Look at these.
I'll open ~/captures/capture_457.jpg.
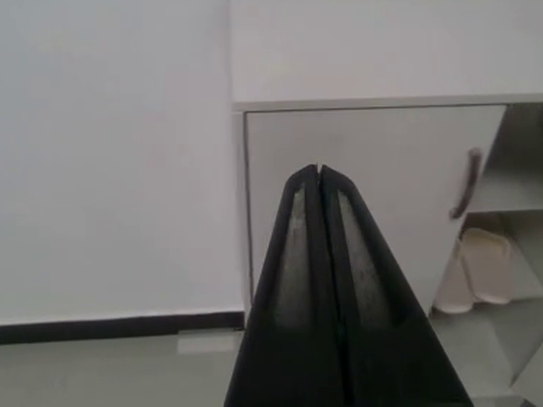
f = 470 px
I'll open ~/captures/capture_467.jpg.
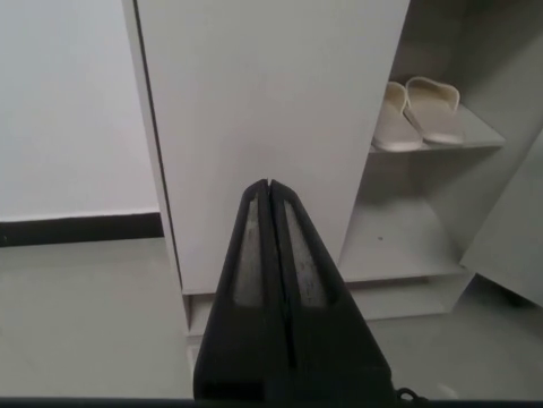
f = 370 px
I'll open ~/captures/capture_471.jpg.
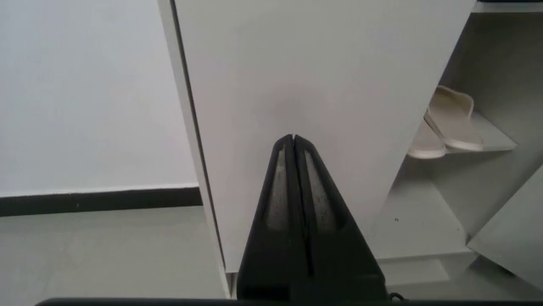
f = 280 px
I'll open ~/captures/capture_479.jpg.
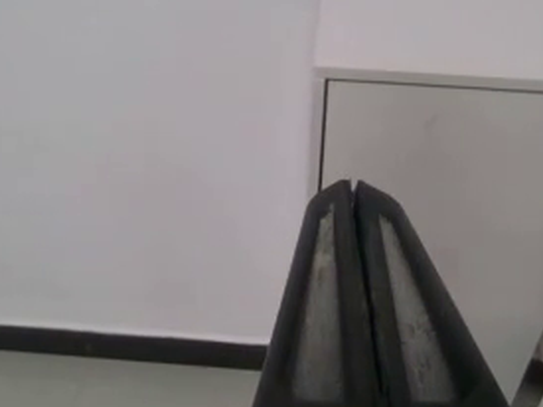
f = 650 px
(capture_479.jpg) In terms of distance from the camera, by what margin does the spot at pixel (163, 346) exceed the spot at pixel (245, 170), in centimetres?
24.2 centimeters.

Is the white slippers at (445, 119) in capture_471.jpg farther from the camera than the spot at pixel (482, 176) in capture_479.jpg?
No.

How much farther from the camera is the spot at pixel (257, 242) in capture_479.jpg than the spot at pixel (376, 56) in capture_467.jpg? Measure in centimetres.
58.6 centimeters.

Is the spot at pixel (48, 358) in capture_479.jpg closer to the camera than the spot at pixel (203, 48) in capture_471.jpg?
No.

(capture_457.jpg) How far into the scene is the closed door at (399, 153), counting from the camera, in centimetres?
41.5 centimeters.

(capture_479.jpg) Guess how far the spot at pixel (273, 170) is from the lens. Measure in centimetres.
84.9 centimeters.

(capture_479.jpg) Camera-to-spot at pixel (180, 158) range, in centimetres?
84.9 centimeters.

